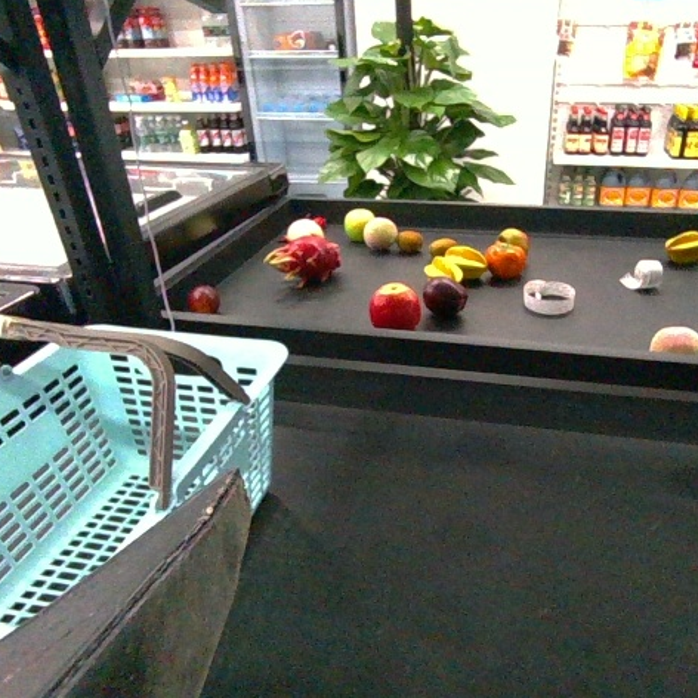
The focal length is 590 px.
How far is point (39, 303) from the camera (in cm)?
92.7
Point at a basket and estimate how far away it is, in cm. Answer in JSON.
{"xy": [80, 442], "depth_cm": 68.0}
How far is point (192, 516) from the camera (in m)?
0.08
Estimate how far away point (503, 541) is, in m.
0.66
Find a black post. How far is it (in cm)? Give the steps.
Pixel: (64, 14)
Edge pixels: (83, 161), (120, 151)
Size in pixels = sqrt((120 - 83)^2 + (161 - 151)^2) = 38 px
Actual size: about 5.2 cm
Distance from the camera = focal length * actual size / size in pixels = 590 * 5.2 / 38 = 80.7 cm
